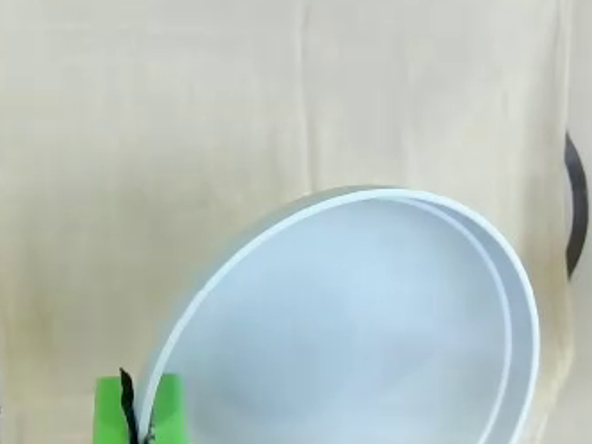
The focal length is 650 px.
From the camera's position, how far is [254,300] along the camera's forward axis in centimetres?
16.6

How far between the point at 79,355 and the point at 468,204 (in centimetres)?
27.2

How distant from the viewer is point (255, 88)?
1.225 ft

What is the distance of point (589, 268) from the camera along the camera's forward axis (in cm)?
49.9

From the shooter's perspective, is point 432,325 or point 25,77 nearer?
point 432,325

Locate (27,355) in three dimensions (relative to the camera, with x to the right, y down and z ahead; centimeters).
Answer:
(-14.3, 7.3, 32.2)

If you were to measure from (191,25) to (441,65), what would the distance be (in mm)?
172

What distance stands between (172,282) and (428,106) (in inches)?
7.99

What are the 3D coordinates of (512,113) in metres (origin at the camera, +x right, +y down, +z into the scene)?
(0.158, -0.077, 0.448)

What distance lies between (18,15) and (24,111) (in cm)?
5.3

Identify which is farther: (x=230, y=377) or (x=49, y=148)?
(x=49, y=148)

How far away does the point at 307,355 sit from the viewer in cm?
17.7

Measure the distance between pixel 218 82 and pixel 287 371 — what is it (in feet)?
0.746

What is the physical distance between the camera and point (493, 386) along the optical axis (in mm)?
181

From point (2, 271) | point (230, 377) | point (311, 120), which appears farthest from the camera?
point (311, 120)

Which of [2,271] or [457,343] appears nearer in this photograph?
[457,343]

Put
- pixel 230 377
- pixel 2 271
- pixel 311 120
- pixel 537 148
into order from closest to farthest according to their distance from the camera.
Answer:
1. pixel 230 377
2. pixel 2 271
3. pixel 311 120
4. pixel 537 148

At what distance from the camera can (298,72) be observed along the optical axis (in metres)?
0.383

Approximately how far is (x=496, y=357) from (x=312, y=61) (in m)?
0.252

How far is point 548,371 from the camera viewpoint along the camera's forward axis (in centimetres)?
45.9

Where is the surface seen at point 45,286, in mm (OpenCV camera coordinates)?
(-134, 35, 328)

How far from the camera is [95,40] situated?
13.03 inches

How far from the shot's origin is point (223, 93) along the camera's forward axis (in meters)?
0.366
